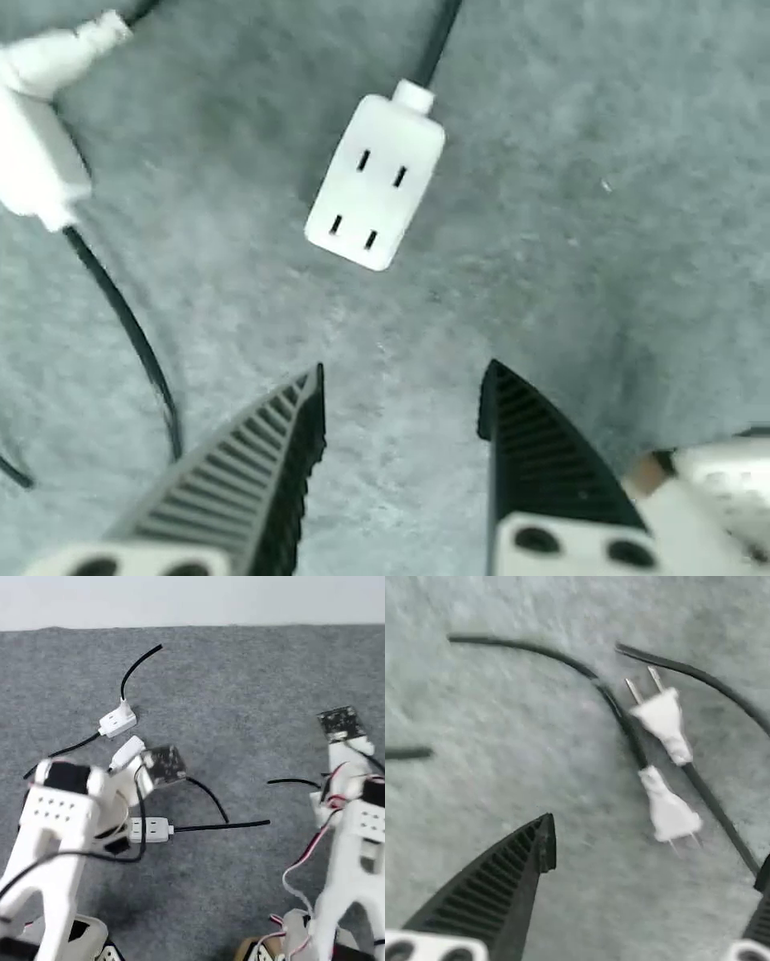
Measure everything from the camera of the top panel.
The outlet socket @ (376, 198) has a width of 1.2 inches.
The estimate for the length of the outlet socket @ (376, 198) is 2.3 inches.
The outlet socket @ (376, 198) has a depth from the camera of 6.7 inches.
